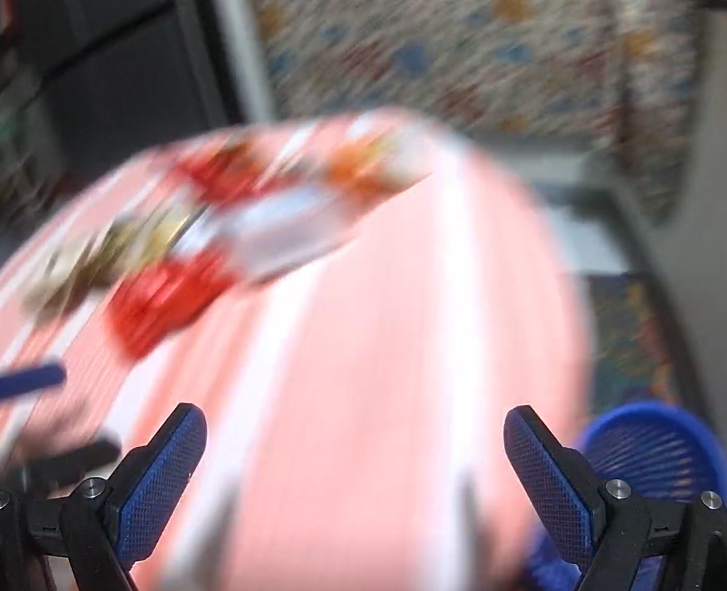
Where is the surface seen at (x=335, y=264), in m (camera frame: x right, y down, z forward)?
(-0.020, -0.022, 0.269)

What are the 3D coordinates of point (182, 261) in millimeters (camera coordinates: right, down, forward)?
(-129, -24, 248)

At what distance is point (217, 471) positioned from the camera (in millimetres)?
165

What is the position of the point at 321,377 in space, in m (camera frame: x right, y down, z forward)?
(-0.023, 0.044, 0.201)

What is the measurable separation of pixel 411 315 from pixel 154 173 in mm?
468

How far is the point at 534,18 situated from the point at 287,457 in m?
0.996

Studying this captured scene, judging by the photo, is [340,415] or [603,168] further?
[603,168]

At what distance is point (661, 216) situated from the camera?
2.146ft

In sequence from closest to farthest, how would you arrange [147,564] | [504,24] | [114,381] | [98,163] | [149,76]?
1. [147,564]
2. [114,381]
3. [504,24]
4. [149,76]
5. [98,163]

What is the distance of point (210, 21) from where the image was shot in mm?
741

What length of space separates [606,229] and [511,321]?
3.375ft

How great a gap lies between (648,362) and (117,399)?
0.897 metres

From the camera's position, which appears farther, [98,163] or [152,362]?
[98,163]

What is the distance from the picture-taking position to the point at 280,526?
14.3 centimetres

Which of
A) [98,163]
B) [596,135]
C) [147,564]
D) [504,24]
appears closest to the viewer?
[147,564]

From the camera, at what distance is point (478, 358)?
0.193m

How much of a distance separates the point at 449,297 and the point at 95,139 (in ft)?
4.813

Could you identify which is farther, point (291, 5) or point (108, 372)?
point (291, 5)

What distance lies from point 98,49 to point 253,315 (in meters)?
1.254

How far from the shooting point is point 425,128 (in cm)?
43.2

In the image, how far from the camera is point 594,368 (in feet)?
2.165

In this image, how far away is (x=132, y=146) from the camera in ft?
3.516

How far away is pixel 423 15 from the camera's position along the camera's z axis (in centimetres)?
72.1
